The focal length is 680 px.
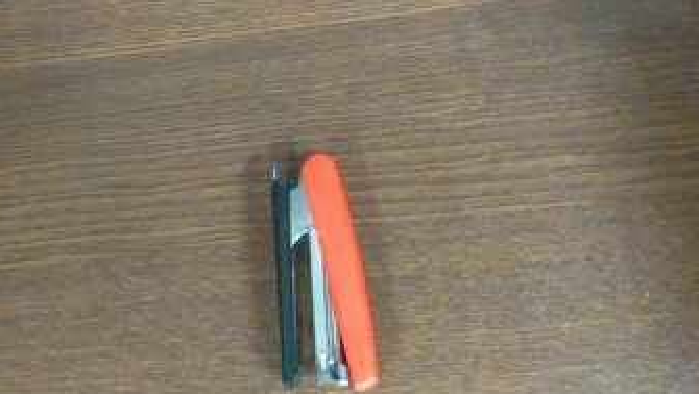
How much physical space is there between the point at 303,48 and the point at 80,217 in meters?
0.140

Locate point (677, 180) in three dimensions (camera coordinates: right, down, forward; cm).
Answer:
(14.3, -0.7, 32.4)

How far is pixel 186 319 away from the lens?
0.308 m

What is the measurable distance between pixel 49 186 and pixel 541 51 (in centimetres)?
24.9

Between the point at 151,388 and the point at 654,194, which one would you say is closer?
the point at 151,388

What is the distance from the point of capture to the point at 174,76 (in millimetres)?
341

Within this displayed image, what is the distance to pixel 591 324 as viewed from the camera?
30.7 centimetres

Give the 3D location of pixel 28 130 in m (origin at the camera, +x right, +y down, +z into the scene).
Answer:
(-0.167, -0.035, 0.334)

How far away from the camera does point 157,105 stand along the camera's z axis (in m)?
0.337

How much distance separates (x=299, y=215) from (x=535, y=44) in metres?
0.142

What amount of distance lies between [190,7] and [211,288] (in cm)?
14.9

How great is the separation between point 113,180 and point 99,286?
0.176 feet

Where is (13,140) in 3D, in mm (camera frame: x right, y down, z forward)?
(-174, -30, 333)

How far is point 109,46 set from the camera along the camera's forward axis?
0.346 meters

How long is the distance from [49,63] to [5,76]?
0.025 meters

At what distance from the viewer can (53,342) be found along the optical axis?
30.5cm

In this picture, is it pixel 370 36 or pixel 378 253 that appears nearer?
pixel 378 253

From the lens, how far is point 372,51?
34.3cm

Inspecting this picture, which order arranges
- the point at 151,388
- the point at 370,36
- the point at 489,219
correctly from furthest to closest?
the point at 370,36 > the point at 489,219 > the point at 151,388

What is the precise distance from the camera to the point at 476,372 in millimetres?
302

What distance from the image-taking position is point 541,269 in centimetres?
31.4

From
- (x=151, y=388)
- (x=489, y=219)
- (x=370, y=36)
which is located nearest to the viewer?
(x=151, y=388)
